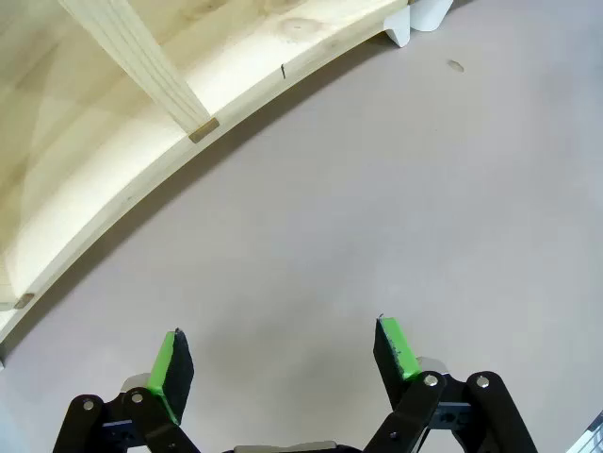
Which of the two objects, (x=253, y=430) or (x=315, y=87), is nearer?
(x=253, y=430)

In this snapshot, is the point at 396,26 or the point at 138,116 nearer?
the point at 138,116

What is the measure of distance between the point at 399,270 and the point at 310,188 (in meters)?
0.088

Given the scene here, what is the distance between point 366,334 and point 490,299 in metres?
0.100

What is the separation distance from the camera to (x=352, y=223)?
243 millimetres

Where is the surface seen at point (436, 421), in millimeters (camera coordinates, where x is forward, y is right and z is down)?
(93, 46, 61)

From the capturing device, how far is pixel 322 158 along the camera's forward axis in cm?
25.1

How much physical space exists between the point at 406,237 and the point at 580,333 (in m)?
0.191

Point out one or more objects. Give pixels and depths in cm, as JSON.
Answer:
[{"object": "bare grey-brown matte table", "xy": [376, 216], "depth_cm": 24.3}]

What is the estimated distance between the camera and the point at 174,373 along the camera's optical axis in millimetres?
110

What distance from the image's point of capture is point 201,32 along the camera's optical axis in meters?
0.199

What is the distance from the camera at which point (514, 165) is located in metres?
0.238

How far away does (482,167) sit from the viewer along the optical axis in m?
0.240

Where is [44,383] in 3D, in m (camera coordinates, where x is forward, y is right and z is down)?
(0.250, -0.246, 0.147)

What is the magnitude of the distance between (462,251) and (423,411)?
0.181 metres

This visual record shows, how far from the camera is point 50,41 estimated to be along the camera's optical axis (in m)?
0.211

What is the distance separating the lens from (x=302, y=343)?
236 mm
